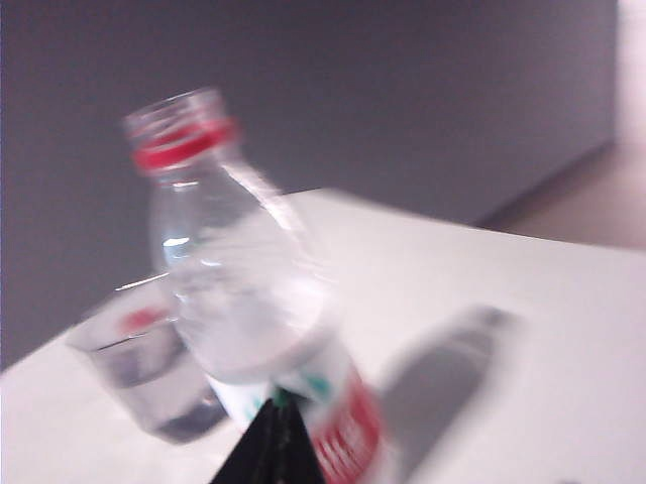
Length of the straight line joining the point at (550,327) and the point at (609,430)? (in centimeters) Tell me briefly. The point at (550,327) and the point at (609,430) are 8.6 centimeters apart.
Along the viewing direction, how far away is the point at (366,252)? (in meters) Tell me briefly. The range from the camera to the point at (366,252) is 0.492 meters.
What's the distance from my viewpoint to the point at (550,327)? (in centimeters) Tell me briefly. From the viewpoint of this photo, the point at (550,327) is 32.2 centimeters away.
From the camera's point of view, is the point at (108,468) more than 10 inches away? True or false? true
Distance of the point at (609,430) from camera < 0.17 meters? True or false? false
